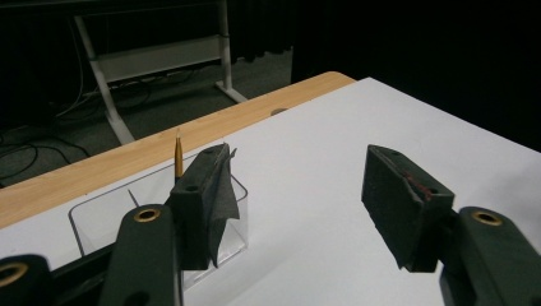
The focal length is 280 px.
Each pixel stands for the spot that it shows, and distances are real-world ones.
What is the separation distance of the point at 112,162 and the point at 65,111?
163.0cm

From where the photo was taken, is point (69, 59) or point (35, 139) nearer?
point (35, 139)

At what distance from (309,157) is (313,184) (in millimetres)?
54

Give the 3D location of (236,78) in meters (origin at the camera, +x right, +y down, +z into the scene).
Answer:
(-0.266, -0.581, 2.148)

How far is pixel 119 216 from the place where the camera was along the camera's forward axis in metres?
0.239

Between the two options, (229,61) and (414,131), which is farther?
(229,61)

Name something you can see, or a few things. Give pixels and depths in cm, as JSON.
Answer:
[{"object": "container", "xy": [109, 221], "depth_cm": 23.5}]

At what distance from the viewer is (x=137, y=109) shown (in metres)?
1.751

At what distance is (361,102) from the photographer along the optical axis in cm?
55.1

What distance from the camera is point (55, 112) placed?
170.1 centimetres

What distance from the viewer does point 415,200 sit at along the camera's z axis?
7.2 centimetres

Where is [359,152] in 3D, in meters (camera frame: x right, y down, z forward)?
(0.138, -0.001, 0.434)

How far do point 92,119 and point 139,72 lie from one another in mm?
432

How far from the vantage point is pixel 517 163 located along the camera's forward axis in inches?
16.75

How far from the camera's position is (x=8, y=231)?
0.305 m

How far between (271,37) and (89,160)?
7.386 feet

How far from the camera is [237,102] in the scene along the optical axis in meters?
1.828

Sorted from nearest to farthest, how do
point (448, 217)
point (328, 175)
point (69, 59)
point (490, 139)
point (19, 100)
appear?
point (448, 217)
point (328, 175)
point (490, 139)
point (19, 100)
point (69, 59)
